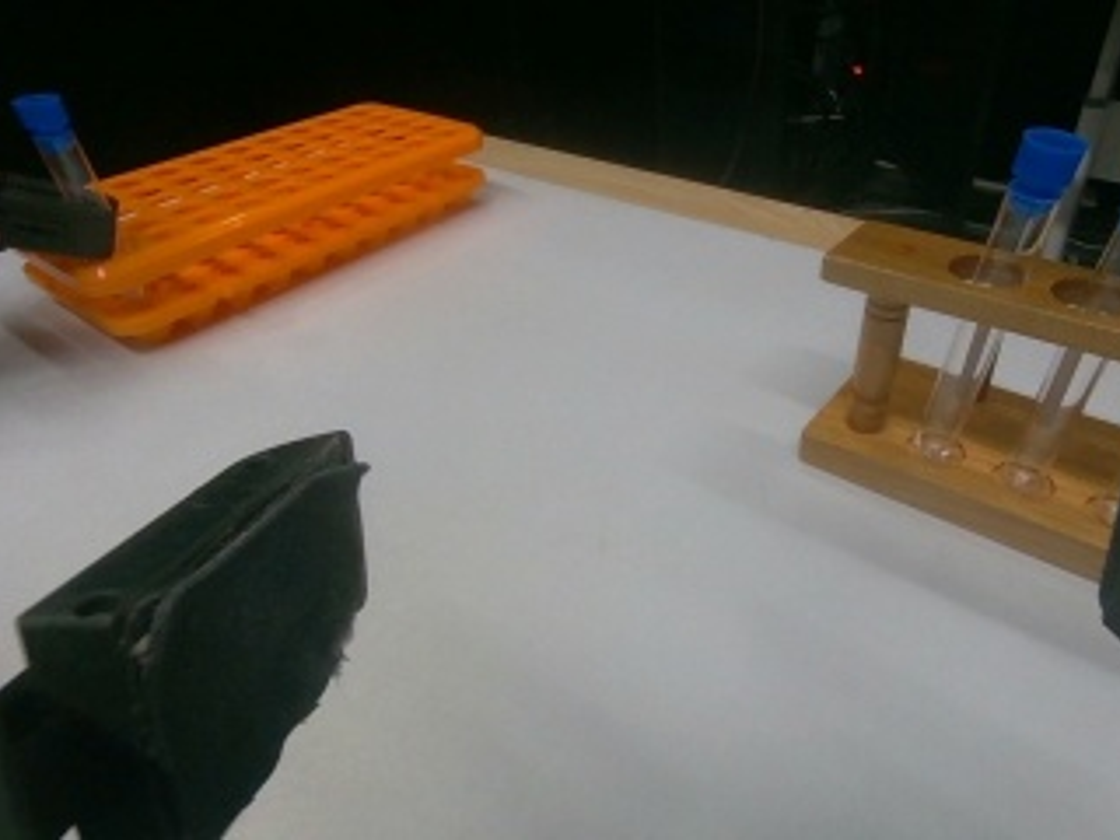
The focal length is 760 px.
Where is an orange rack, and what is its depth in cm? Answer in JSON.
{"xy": [250, 215], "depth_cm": 38.3}
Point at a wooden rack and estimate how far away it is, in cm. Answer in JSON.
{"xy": [887, 260], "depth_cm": 23.3}
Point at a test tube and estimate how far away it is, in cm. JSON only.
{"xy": [1048, 155], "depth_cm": 19.5}
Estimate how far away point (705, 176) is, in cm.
161.5
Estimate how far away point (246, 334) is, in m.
0.381
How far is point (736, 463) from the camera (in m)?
0.291
